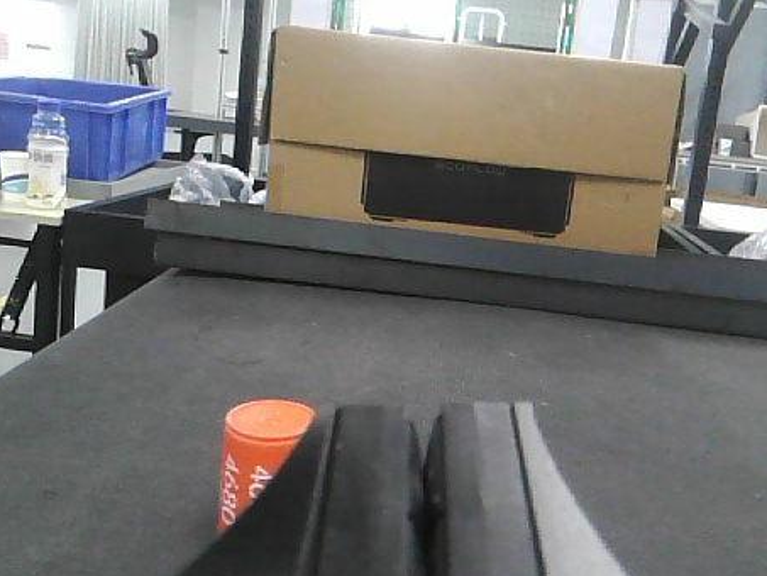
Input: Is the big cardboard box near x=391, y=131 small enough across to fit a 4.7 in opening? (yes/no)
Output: No
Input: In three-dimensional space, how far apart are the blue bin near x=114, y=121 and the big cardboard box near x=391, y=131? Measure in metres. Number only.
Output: 0.811
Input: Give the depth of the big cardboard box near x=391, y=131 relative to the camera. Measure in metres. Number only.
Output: 0.930
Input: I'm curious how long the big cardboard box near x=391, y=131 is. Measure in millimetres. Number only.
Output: 455
